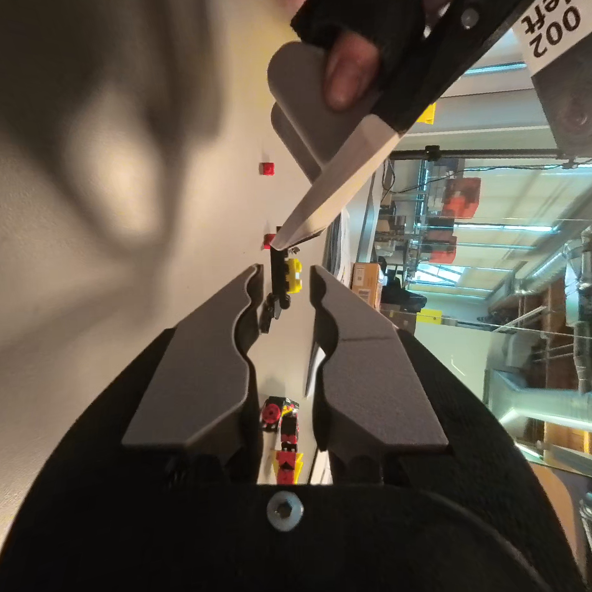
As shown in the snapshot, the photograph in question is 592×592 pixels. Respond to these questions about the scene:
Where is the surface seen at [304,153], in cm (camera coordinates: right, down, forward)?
(0.4, -7.2, 15.8)

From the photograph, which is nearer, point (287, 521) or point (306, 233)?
point (287, 521)

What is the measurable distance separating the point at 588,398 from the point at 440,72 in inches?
191.50

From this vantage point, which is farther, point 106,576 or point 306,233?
point 306,233

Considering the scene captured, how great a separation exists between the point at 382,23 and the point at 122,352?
0.509 feet

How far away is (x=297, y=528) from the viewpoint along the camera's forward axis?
0.049 meters

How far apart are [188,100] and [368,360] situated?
0.143m

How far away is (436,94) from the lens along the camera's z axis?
106 millimetres

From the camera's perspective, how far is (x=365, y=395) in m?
0.074

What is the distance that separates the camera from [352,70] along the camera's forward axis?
4.46 inches

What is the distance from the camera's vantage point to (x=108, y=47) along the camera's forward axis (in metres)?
0.106

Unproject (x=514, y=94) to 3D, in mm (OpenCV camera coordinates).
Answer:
(2020, -1862, 2941)

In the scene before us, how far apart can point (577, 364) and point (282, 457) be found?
4.857 meters

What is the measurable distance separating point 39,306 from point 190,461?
0.247 ft

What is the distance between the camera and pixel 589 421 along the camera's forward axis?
11.416 ft

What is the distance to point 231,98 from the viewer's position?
6.89 inches

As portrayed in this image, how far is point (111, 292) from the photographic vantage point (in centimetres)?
12.0

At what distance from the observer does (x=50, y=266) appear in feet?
0.320

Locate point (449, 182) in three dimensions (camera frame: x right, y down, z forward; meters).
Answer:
(1.789, -1.331, 3.703)

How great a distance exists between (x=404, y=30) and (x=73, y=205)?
0.127m
